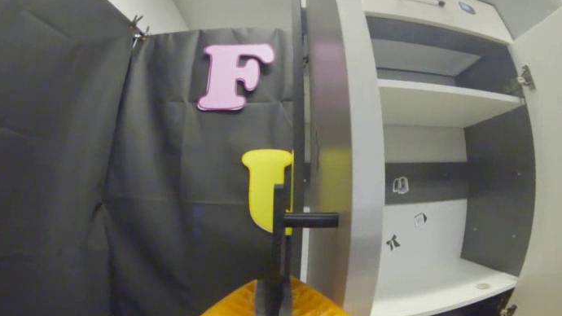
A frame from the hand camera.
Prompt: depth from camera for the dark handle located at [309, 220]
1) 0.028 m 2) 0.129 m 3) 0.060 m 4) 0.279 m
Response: 2)

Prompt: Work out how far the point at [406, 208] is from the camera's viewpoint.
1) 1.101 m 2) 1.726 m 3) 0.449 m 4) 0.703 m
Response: 3)

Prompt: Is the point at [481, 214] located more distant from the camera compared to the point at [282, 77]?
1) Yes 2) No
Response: 2)

